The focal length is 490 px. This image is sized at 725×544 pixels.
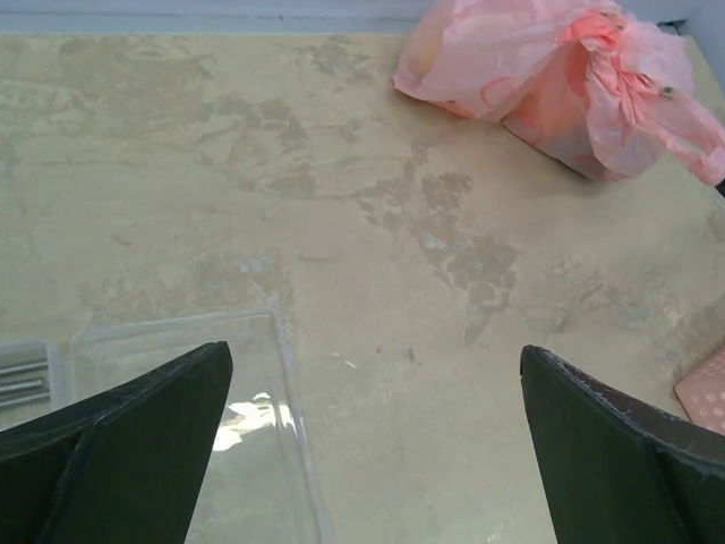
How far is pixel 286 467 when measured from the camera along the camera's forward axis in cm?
34.7

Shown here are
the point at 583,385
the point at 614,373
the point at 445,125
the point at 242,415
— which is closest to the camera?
the point at 583,385

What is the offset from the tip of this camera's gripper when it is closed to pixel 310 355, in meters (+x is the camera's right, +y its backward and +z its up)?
(-0.043, -0.232, -0.039)

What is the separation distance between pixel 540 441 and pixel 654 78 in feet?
1.246

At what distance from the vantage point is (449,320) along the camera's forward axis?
42.5 cm

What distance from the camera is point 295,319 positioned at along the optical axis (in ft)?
1.266

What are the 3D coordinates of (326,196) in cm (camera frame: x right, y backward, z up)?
(-3.0, -43.2, 6.6)

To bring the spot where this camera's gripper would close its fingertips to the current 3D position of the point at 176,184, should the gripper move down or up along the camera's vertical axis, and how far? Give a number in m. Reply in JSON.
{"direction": "up", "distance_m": 0.095}

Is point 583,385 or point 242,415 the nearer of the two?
point 583,385

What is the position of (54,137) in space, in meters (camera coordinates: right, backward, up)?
(-0.230, -0.382, 0.101)

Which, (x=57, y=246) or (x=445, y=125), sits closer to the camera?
(x=57, y=246)

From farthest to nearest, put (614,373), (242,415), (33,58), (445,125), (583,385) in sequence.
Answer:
(445,125), (614,373), (33,58), (242,415), (583,385)

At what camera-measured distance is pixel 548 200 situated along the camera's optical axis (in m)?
0.508

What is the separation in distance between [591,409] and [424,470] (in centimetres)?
30.8

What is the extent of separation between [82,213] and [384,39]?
34.1 centimetres

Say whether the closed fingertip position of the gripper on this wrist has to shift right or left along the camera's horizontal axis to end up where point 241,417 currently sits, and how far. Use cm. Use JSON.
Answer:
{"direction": "left", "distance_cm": 8.8}

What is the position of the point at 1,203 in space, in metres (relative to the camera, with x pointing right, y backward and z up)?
(-0.250, -0.356, 0.047)

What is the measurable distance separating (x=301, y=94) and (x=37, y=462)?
435mm

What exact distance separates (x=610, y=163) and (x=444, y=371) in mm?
268

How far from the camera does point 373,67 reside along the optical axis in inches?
19.63

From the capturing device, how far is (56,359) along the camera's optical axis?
0.330 m

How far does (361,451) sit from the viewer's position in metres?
0.366

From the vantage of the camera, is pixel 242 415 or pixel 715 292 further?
pixel 715 292

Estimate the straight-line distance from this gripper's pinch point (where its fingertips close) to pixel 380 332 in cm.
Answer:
25.6

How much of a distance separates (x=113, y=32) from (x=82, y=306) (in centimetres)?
24.1

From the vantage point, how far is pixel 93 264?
35.8 centimetres

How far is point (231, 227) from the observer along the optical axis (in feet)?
1.302
